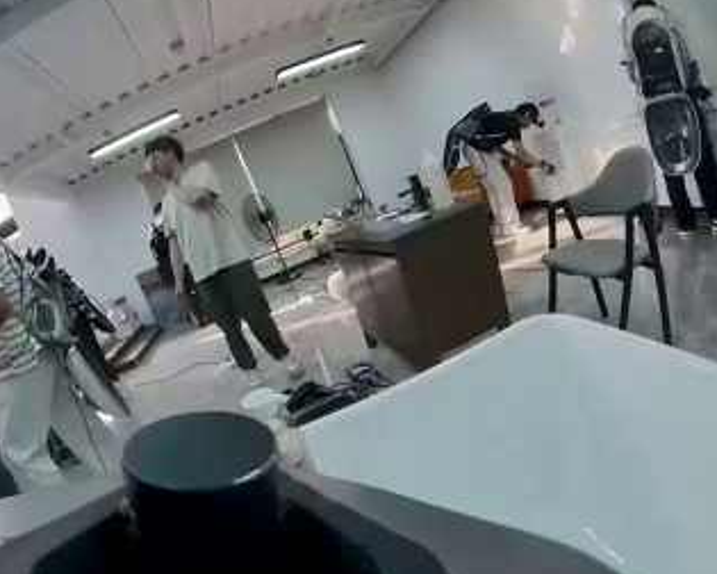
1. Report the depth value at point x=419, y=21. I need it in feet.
14ft.
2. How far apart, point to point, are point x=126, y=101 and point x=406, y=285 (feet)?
12ft.
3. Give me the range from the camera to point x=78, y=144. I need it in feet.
10ft.
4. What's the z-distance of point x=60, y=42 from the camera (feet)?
5ft.
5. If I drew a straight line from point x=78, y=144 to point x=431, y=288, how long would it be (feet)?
13ft.
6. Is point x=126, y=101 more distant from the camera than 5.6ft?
Yes.
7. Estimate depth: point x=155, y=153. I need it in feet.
6ft.
